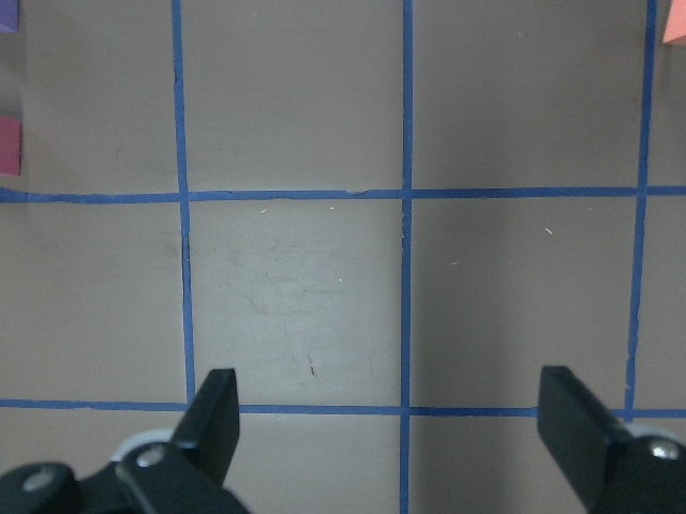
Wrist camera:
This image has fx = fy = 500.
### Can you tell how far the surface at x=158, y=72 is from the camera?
0.525 m.

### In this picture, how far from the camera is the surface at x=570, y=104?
0.504 m.

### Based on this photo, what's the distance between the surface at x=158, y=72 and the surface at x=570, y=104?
0.426 m.

